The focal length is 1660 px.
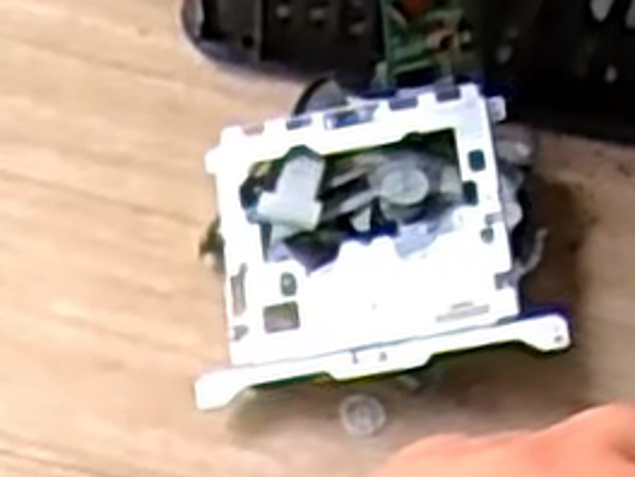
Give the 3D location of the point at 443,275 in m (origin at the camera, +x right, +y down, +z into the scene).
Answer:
(0.060, 0.018, 0.787)

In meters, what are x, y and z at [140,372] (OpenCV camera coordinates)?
(-0.087, 0.066, 0.818)

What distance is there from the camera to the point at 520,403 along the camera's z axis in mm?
835

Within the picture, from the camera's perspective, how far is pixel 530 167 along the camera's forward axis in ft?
2.801

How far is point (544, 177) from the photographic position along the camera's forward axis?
874 millimetres

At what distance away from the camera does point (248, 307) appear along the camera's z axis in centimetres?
80.3

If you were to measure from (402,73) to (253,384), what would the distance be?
172mm

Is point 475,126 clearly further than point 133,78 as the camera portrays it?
No

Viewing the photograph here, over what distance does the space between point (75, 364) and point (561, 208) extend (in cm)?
26.2

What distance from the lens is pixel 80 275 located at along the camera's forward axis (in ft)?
2.761

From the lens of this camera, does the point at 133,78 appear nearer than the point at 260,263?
No

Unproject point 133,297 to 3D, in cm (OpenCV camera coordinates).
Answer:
(-9.2, 3.0, 83.5)

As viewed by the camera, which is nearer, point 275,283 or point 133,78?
point 275,283

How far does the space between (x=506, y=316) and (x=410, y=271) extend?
0.053m

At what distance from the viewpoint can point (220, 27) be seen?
2.911 feet

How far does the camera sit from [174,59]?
902 millimetres

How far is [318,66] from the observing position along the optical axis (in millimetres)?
880

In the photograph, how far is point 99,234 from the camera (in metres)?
0.853

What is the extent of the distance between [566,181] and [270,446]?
21.5cm

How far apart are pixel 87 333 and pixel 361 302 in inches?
5.55

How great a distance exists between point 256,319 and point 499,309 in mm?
118
